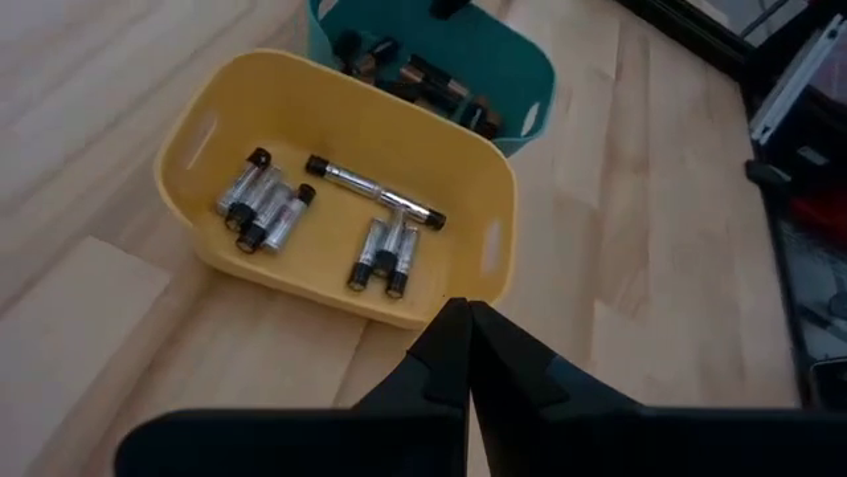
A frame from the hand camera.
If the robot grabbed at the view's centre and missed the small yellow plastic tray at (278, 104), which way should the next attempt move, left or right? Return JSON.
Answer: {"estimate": "left"}
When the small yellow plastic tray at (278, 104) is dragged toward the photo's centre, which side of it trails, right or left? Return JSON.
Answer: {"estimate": "left"}
